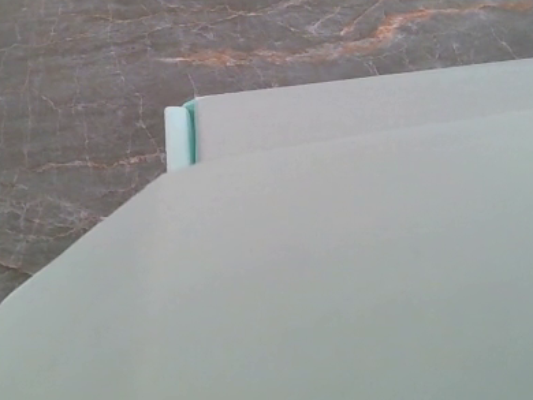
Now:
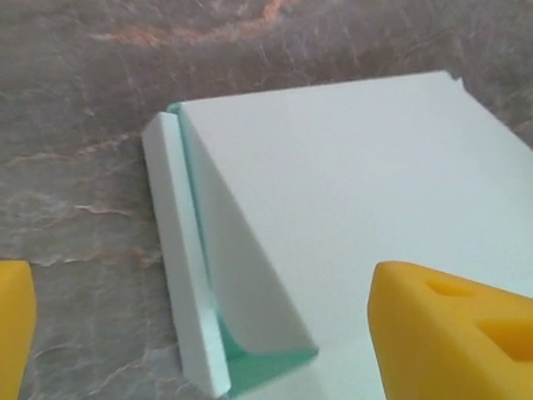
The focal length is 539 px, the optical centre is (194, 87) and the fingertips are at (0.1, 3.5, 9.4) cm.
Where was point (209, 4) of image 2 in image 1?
[304, 28]
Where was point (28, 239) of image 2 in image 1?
[34, 247]
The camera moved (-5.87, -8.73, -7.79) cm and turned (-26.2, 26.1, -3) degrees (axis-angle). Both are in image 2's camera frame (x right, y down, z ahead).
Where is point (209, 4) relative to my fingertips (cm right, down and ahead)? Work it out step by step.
Match in image 1: (304, 28)
Lens distortion: small
Without the rotation = (304, 28) rotated by (26.2, -26.1, 3) degrees = (58, -263)
Disparity in y = -263 - 4 = -267 px
Pixels from centre = -263 - 87 = -350 px
Depth = (focal length × move down - pixels from centre × move ahead) / disparity = (539 × (-8.73) - (-350) × (-7.79)) / (-267) = (-4705.47 - 2726.5) / (-267) = -7431.97 / (-267) = 27.8 cm
Right of the camera = (x - centre x) × depth / focal length = (209 - 194) × 27.8 / 539 = 0.8 cm
Down from the camera = (y - centre y) × depth / focal length = (4 - 87) × 27.8 / 539 = -4.3 cm
Offset = (right, down, depth) - fingertips = (0.8, -4.3, 27.8) - (0.1, 3.5, 9.4) = (0.7, -7.8, 18.4) cm
Is that point where the fingertips would close? no
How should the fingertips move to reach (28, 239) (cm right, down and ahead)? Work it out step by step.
Match in image 1: (34, 247)
Lens distortion: small
Without the rotation = (34, 247) rotated by (26.2, -26.1, 3) degrees = (-298, -19)
Disparity in x = -298 - 28 = -326 px
Pixels from centre = -298 - 194 = -492 px
Depth = (focal length × move right - pixels from centre × move ahead) / disparity = (539 × (-5.87) - (-492) × (-7.79)) / (-326) = (-3163.93 - 3832.68) / (-326) = -6996.61 / (-326) = 21.5 cm
Right of the camera = (x - centre x) × depth / focal length = (28 - 194) × 21.5 / 539 = -6.6 cm
Down from the camera = (y - centre y) × depth / focal length = (239 - 87) × 21.5 / 539 = 6.1 cm
Offset = (right, down, depth) - fingertips = (-6.6, 6.1, 21.5) - (0.1, 3.5, 9.4) = (-6.7, 2.6, 12.1) cm
Is that point where the fingertips would close? no
